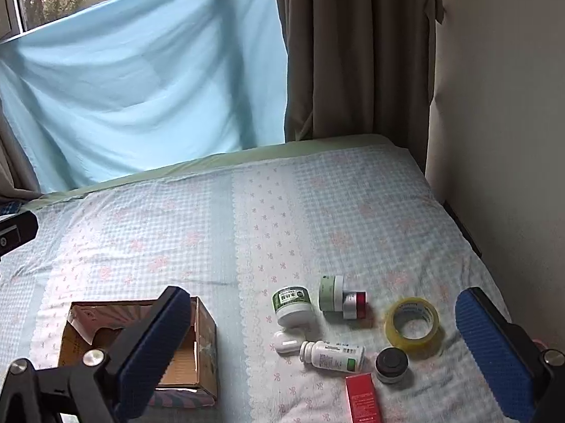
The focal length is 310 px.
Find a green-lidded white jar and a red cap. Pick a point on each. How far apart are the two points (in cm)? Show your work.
Green-lidded white jar: at (292, 305), depth ≈ 52.5 cm
Red cap: at (360, 305), depth ≈ 53.4 cm
Difference in the image plane ≈ 12.1 cm
Depth difference = 53.4 - 52.5 = 0.9 cm
Distance = √(difference in the image plane² + depth difference²) = √(12.1² + 0.9²) = 12.1 cm
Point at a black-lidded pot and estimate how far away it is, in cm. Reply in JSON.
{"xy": [391, 364], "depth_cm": 44.5}
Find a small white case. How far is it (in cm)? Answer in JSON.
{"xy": [288, 344], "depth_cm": 51.6}
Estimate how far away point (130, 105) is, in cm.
98.2
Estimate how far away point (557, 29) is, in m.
0.40
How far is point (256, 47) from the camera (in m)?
0.98
